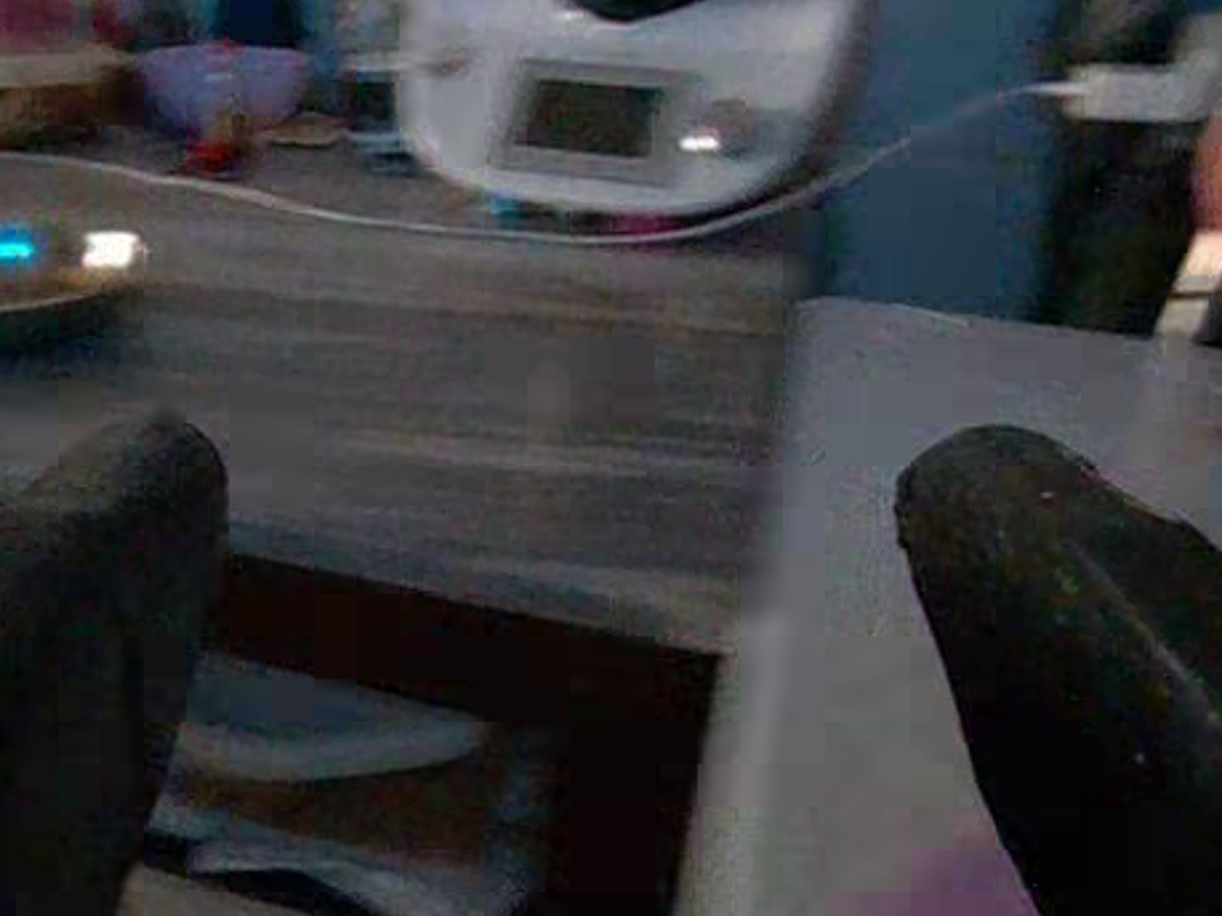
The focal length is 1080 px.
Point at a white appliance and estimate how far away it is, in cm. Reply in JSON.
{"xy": [693, 102], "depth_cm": 63.9}
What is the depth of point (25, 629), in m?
0.065
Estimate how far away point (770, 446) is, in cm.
43.0
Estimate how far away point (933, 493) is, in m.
0.094
